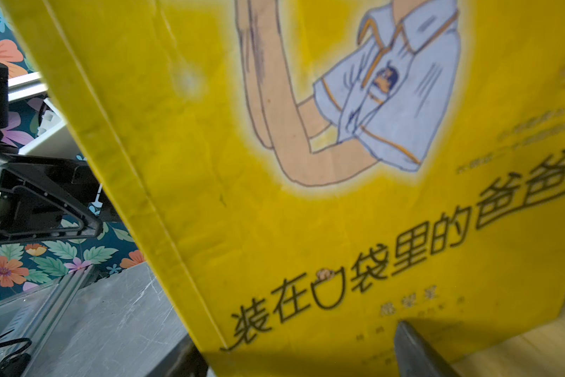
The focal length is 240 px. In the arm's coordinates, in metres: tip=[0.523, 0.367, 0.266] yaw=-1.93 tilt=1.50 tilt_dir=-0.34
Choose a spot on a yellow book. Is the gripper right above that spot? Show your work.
Yellow book: pixel (353, 159)
Where the gripper would land: (296, 333)
Error right in the picture ≈ 0.029 m
Error up in the picture ≈ 0.006 m
Picture right, in the arm's axes = (cos(yaw), sin(yaw)) = (cos(-1.93), sin(-1.93)) = (-0.352, -0.936)
Picture up, in the arm's axes = (-sin(yaw), cos(yaw)) = (0.936, -0.352)
Move = error right × picture right + error up × picture up = 0.029 × (-0.352, -0.936) + 0.006 × (0.936, -0.352) = (-0.005, -0.029) m
New position = tip + move = (0.523, 0.367) + (-0.005, -0.029) = (0.518, 0.338) m
Distance to move = √((-0.005)² + (-0.029)²) = 0.029 m
Lined up (within 0.02 m)? 0.029 ≥ 0.02, so no
